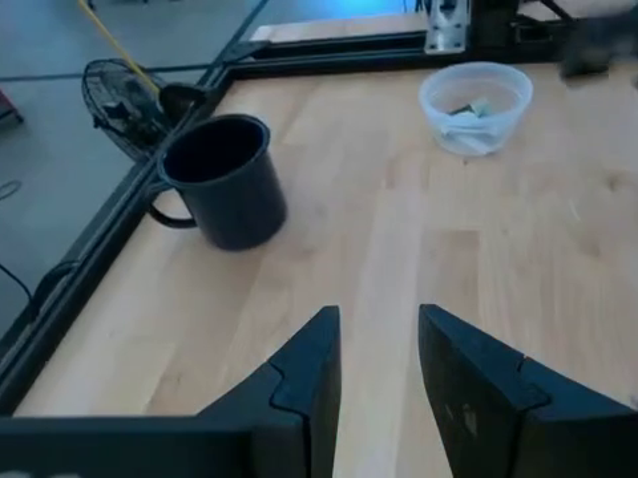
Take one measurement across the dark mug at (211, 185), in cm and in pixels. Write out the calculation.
True span ≈ 11.9 cm
Edge pixels: (198, 123), (226, 249)
Apparent span = √((226 - 198)² + (249 - 123)²) = 129 px
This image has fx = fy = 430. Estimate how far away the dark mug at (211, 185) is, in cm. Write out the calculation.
Depth = focal length × true span / apparent span = 430 × 11.9 / 129 = 39.7 cm
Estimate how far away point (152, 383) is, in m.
0.331
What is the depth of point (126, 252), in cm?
43.4
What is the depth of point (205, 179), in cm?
41.7
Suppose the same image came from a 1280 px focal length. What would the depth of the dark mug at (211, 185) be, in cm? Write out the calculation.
Depth = focal length × true span / apparent span = 1280 × 11.9 / 129 = 118.1 cm
